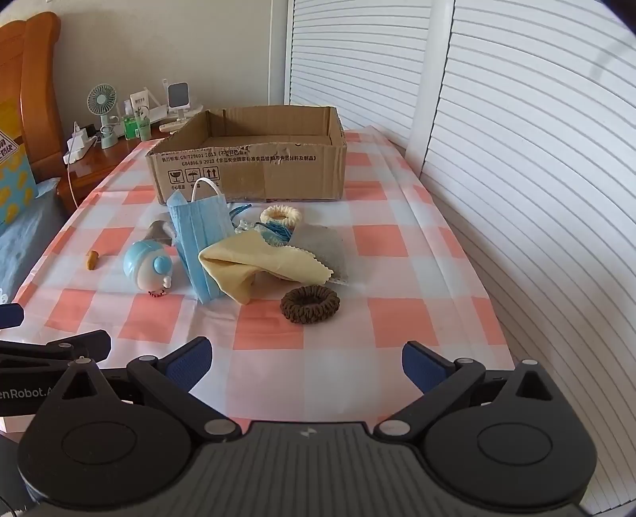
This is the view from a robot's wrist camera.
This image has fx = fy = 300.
Operator: Does a 1.1 inches opening suffice to grasp the brown scrunchie at pixel column 310, row 304 across its width? Return a boolean.
Robot: false
Operator: Between the grey cloth at pixel column 322, row 247 and the open cardboard box at pixel column 254, row 159, what's closest to the camera?
Robot: the grey cloth
Operator: Do you think the yellow cloth at pixel column 262, row 265 or the small orange peg at pixel column 92, row 259 is closer to the camera?
Robot: the yellow cloth
Operator: Identify the one closer to the camera: the blue face mask at pixel column 199, row 239 or the cream scrunchie at pixel column 281, row 215.
Robot: the blue face mask
Operator: Distance of the blue face mask at pixel column 199, row 239 relative to the brown scrunchie at pixel column 310, row 304 in inches?
Robot: 4.2 inches
